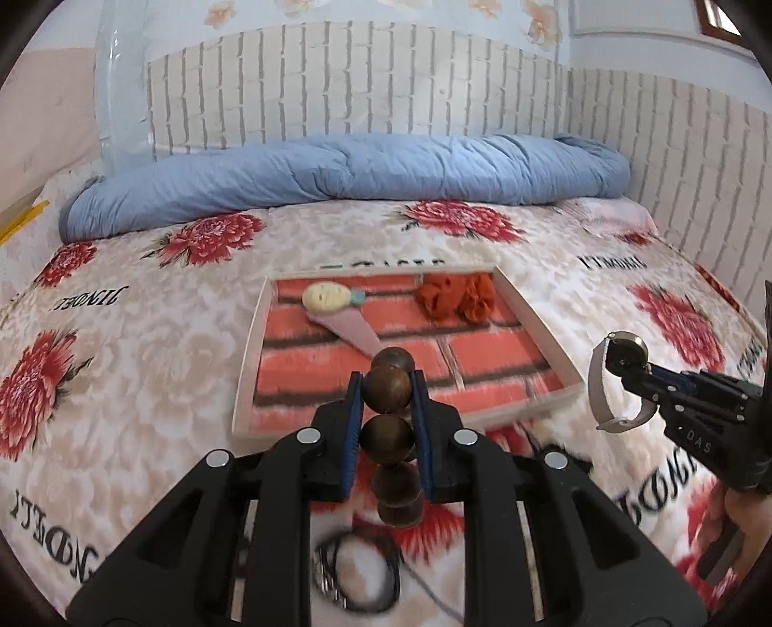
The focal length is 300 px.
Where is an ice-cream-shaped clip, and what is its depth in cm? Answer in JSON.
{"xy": [331, 306], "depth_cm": 32.7}
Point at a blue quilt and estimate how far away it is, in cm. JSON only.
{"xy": [494, 168], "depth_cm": 73.6}
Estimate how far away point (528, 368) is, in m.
0.30
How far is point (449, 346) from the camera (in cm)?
33.0
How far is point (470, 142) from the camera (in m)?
0.80
